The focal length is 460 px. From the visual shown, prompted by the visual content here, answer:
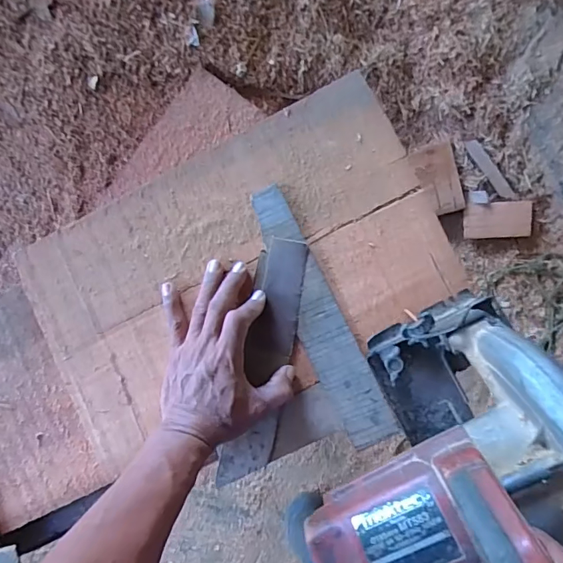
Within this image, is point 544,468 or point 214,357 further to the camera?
point 214,357

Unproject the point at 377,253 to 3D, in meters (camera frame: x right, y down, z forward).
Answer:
(0.093, -0.027, 0.441)

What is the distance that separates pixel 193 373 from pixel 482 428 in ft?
0.786

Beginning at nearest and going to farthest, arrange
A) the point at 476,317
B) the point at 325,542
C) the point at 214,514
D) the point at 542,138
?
the point at 325,542
the point at 476,317
the point at 542,138
the point at 214,514

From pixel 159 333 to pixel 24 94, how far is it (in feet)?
2.014

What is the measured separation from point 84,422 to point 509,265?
2.641 feet

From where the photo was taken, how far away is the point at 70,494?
19.51 inches

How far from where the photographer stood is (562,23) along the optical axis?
0.895 metres

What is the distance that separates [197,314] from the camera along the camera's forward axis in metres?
0.430

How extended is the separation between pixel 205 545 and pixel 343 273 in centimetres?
82.6

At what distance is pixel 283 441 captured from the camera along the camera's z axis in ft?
1.458

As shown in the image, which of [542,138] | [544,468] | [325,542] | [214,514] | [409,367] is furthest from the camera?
[214,514]

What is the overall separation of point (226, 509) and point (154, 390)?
0.648 meters

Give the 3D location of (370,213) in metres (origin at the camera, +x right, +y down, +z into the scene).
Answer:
(0.086, -0.066, 0.445)

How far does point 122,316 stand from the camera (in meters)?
0.466

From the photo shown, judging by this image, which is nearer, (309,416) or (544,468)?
(544,468)

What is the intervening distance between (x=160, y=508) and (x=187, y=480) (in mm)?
35

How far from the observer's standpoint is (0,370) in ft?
1.675

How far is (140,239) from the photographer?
468mm

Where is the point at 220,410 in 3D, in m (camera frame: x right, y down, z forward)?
(-0.053, 0.113, 0.400)

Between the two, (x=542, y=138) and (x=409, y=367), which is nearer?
(x=409, y=367)

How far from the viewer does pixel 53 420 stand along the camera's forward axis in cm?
50.2

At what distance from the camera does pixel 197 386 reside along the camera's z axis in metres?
0.406
